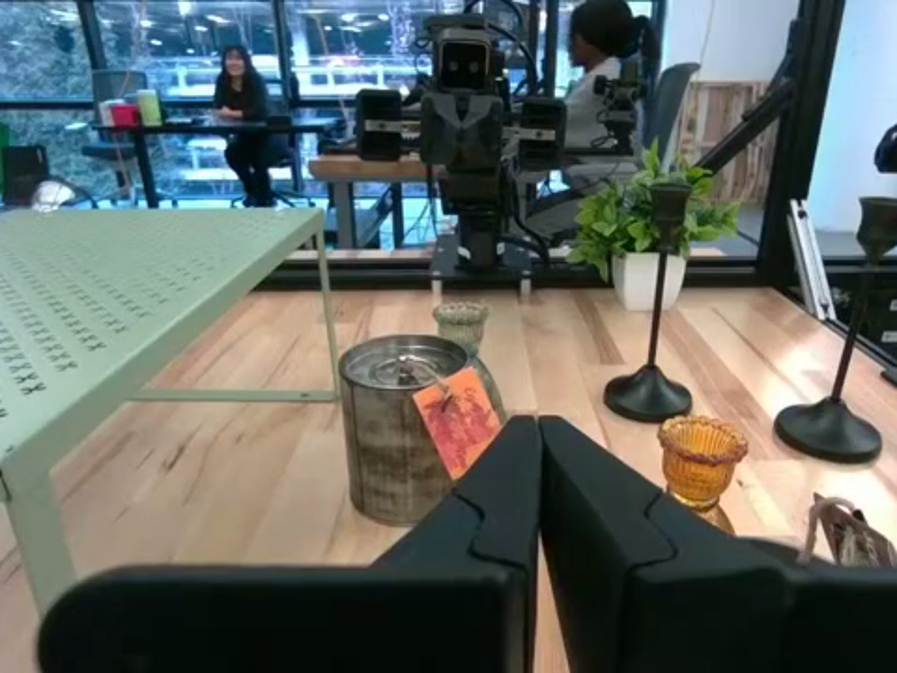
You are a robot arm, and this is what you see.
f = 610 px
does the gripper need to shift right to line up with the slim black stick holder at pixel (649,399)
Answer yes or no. yes
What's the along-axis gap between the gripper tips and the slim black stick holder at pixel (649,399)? around 333 mm
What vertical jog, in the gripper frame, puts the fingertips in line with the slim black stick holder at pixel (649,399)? 147 mm down
